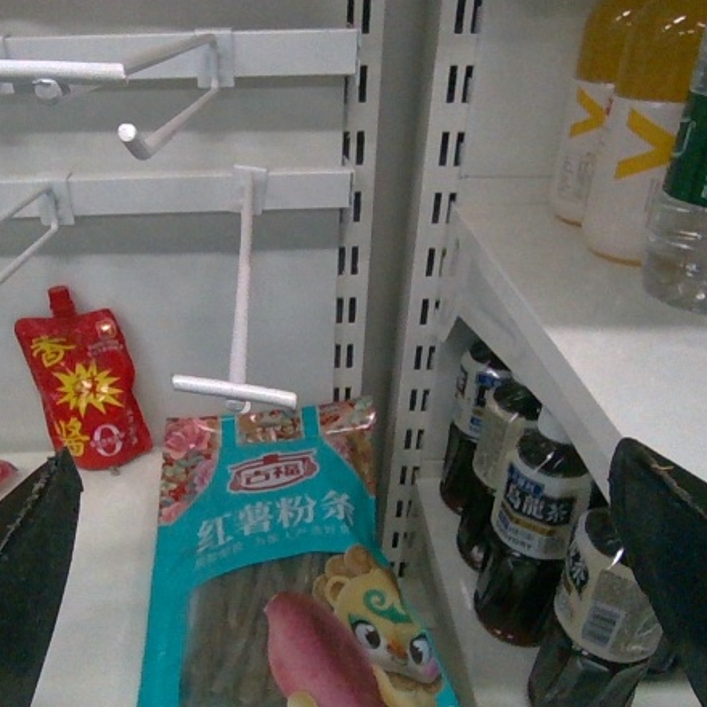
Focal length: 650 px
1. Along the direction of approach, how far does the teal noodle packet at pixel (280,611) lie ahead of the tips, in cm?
Around 19.4 cm forward.
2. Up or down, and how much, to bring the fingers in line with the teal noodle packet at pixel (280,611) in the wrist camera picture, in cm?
About 29.6 cm down.
